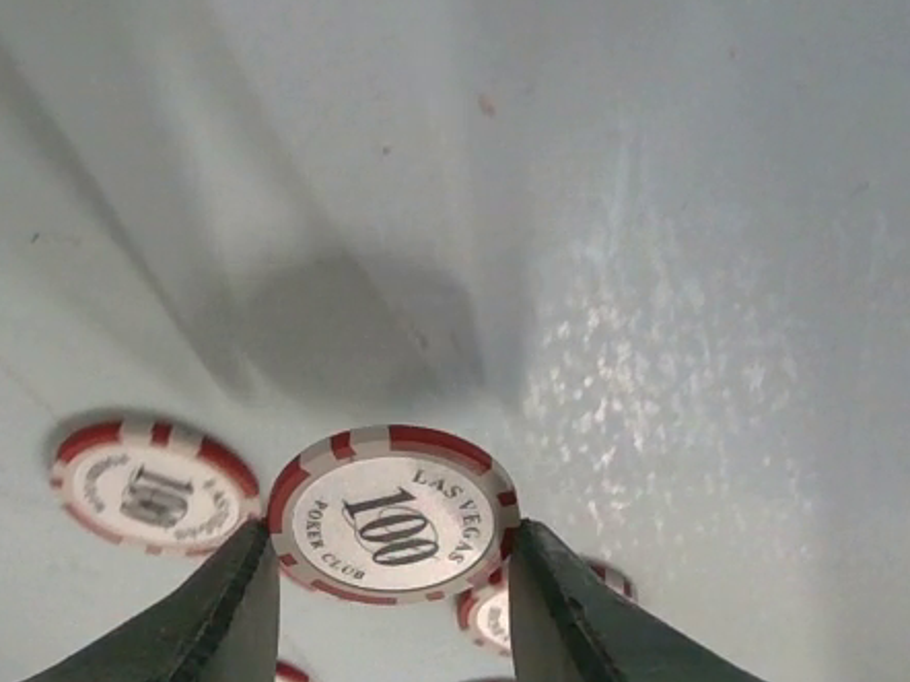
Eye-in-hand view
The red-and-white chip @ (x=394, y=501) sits 0.13 m from the camera.
